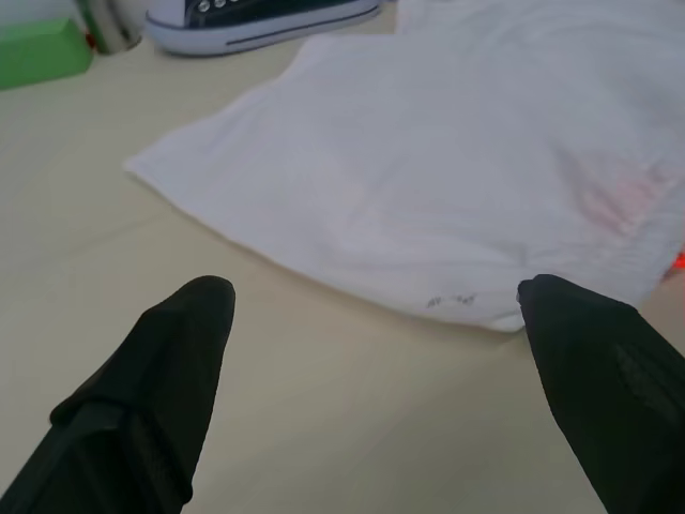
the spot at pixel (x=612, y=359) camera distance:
0.065 metres
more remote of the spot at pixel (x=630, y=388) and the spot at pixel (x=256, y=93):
the spot at pixel (x=256, y=93)
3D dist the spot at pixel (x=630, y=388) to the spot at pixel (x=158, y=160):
0.370 metres
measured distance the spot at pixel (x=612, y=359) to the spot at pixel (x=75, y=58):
0.612 metres
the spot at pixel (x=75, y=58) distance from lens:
0.490 metres
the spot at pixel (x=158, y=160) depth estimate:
0.356 metres
